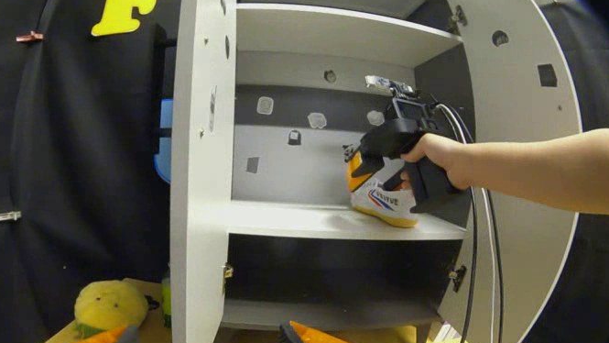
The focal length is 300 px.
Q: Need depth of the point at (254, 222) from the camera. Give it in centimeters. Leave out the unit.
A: 47.4
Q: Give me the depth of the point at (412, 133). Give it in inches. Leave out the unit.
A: 14.3
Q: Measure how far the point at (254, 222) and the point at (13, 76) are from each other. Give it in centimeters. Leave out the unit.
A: 95.1
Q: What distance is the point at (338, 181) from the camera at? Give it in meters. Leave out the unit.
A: 0.756
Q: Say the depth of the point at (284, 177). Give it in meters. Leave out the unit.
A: 0.738
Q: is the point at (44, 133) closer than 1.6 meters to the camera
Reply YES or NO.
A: YES
